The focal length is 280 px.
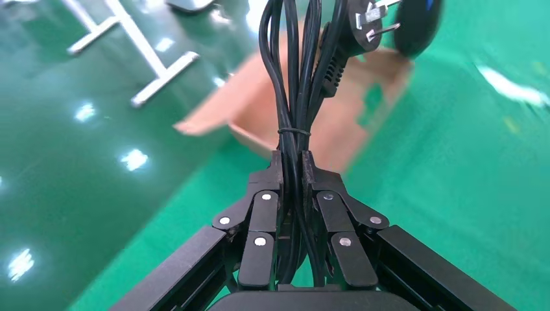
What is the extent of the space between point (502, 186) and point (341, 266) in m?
0.376

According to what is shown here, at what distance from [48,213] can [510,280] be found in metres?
0.677

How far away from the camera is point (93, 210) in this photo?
471 mm

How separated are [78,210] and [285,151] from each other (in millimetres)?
475

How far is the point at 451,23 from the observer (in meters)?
0.482

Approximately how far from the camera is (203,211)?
0.419 metres

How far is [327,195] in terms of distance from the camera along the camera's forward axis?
122 millimetres

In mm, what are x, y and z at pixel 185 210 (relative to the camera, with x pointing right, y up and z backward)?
(-137, -78, -425)

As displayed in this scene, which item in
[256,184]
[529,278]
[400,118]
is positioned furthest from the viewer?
[400,118]

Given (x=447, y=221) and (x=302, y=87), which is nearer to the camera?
(x=302, y=87)

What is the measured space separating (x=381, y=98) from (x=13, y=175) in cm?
68.6

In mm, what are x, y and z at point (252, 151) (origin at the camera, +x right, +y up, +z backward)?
(-37, 11, -451)

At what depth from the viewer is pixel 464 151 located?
37.9 cm

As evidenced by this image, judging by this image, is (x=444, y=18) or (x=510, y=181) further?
(x=444, y=18)

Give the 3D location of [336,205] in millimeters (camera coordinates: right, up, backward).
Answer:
(25, -19, -115)

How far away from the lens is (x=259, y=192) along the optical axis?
0.124 meters

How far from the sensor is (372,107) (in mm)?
441

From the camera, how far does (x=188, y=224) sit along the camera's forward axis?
0.414m

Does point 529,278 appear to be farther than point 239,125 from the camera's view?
No

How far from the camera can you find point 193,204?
16.83 inches

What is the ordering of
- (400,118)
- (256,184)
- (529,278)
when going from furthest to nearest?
(400,118) → (529,278) → (256,184)

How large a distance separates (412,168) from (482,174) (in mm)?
84

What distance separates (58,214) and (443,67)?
68.5 cm
